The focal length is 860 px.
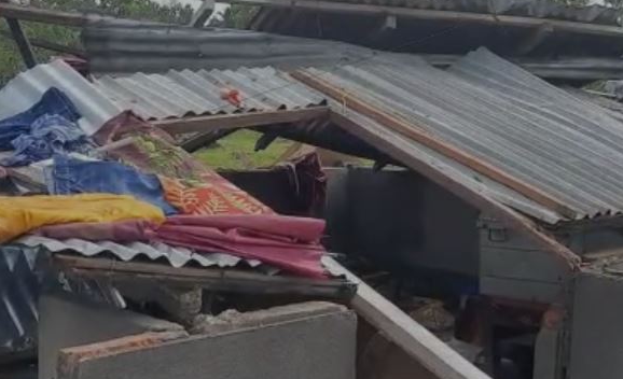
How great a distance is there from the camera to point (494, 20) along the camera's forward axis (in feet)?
27.8

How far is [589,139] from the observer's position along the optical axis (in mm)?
7144

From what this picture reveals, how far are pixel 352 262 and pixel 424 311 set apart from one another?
1.44 metres

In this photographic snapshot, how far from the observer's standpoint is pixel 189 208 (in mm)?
3973

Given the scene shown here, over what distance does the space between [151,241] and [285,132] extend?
158 inches

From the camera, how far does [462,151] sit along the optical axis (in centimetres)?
593

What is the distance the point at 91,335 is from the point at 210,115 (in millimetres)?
2196

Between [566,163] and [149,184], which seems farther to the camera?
[566,163]

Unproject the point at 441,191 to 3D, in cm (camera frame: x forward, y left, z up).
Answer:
(879, -131, -2)

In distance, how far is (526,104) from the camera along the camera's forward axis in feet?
25.0

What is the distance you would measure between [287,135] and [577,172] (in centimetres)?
260

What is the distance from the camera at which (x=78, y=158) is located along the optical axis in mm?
4251

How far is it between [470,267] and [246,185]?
110 inches

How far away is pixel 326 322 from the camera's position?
3822 millimetres

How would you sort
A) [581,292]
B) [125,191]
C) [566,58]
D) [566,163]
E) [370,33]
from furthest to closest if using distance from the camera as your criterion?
[566,58], [370,33], [566,163], [581,292], [125,191]

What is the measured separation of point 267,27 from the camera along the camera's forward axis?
25.4ft

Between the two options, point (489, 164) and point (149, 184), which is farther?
point (489, 164)

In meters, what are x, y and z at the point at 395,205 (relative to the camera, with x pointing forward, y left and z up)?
(9.60, -0.92, -0.17)

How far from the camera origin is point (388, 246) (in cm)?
969

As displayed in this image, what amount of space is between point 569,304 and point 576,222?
504 millimetres

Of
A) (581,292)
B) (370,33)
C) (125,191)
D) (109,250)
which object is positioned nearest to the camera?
(109,250)

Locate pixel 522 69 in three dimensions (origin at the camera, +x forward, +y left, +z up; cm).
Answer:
(860, -209, 119)
